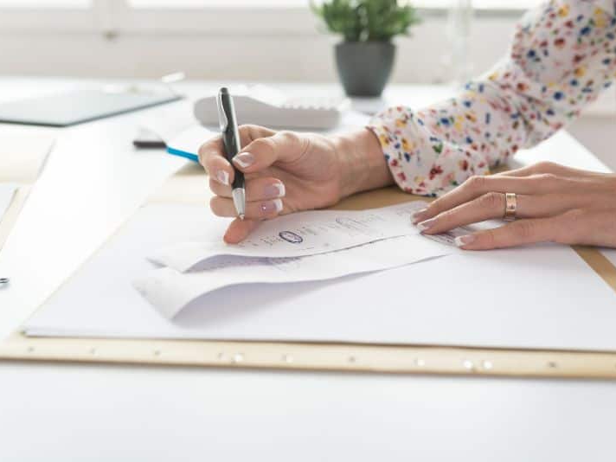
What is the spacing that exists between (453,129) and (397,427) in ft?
2.08

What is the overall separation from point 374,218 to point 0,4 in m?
1.51

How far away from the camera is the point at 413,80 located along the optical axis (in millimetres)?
1849

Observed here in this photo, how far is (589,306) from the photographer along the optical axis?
525 millimetres

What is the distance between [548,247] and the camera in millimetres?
655

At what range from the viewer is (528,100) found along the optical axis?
3.42 ft

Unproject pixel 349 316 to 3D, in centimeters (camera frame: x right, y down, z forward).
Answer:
(3, 6, 49)

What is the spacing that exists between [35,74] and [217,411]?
1694mm

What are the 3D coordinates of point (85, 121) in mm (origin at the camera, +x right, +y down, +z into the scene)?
(-350, -172, 1184)

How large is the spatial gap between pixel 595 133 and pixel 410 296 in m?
1.48

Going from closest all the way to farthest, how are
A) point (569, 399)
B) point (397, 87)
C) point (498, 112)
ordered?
1. point (569, 399)
2. point (498, 112)
3. point (397, 87)

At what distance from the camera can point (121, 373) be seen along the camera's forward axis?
1.41 ft

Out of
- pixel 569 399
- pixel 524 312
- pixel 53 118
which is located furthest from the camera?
pixel 53 118

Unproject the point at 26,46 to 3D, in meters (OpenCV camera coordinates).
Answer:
(-0.70, -0.46, 1.87)

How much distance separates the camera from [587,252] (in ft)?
2.15

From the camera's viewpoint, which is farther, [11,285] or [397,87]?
[397,87]

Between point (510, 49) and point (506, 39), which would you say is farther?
point (506, 39)

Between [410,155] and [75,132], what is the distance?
1.72ft

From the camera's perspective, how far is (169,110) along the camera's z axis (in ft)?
4.26

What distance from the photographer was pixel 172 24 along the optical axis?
1.84 metres

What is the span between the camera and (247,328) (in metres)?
0.47

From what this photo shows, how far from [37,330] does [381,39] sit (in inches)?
45.2

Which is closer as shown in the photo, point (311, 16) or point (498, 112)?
point (498, 112)
